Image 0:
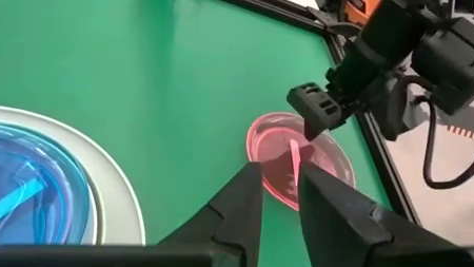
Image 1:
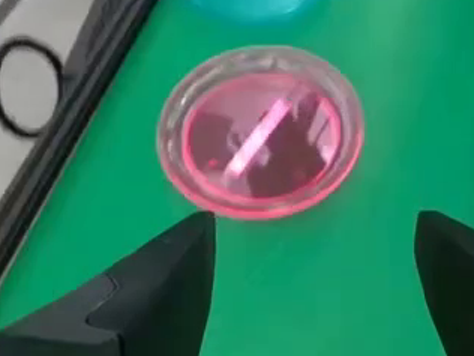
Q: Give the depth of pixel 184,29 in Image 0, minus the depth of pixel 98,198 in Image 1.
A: 6.3 inches
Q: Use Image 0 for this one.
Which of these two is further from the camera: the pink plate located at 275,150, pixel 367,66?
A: The pink plate located at 275,150
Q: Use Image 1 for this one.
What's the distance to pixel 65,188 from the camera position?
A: About 15.1 inches
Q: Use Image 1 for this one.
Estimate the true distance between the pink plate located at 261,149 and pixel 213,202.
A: About 2.2 inches
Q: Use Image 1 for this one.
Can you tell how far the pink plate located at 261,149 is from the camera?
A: About 14.7 inches
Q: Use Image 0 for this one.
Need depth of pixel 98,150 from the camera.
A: About 12.7 inches
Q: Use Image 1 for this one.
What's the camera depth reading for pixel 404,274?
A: About 12.3 inches
